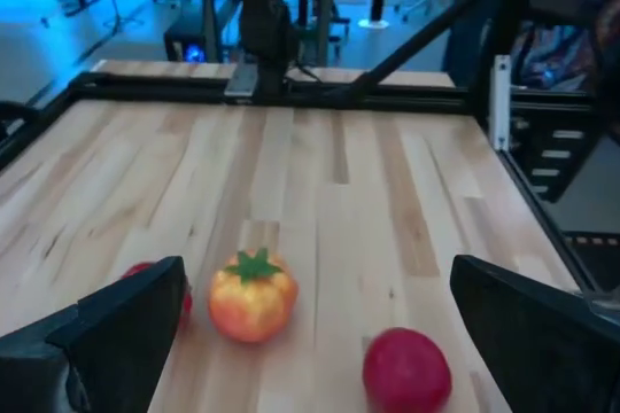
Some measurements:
gap between jaw tips and the red fruit at 407,373 in centimetres?

19.6 centimetres

